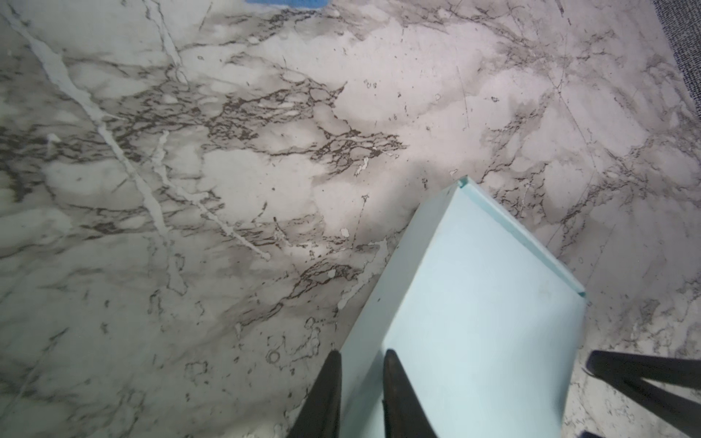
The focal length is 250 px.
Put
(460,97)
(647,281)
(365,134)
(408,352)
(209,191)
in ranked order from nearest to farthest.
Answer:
1. (408,352)
2. (209,191)
3. (365,134)
4. (460,97)
5. (647,281)

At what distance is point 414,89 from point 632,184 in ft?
0.923

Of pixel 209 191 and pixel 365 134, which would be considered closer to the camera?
pixel 209 191

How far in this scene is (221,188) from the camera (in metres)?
0.128

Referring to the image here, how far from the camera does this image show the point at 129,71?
124 millimetres

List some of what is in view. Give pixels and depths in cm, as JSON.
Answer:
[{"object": "box", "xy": [474, 322], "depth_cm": 11.4}]

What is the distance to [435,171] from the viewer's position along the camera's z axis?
0.180 metres

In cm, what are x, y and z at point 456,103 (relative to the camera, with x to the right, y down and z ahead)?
(7.8, -9.3, 20.1)

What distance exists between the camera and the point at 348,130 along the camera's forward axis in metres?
0.162

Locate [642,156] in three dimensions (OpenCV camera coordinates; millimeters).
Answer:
(341, -79, 297)

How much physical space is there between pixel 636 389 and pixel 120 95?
29.9 centimetres

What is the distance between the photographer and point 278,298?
0.128 meters

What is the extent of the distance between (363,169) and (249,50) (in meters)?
0.096

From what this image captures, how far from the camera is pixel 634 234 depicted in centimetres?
25.6

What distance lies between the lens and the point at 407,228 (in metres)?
0.158

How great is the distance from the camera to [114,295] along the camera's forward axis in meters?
0.105

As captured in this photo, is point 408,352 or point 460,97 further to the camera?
point 460,97

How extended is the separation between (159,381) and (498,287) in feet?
0.528
